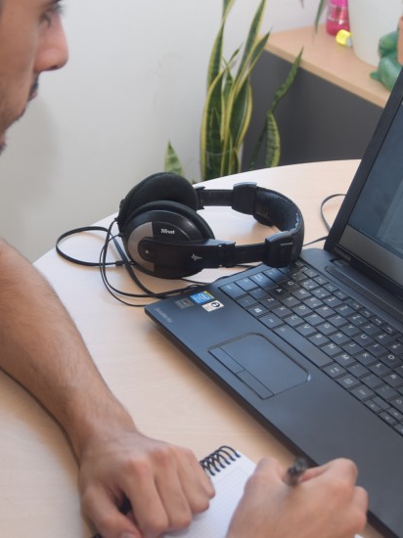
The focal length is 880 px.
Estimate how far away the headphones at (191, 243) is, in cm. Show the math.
Opposite edges: (116, 225), (304, 225)
Real size ~ 24.0 cm
Size in pixels = 304 - 116 = 188 px
Distance = focal length * real size / size in pixels = 880 * 24.0 / 188 = 112.3 cm
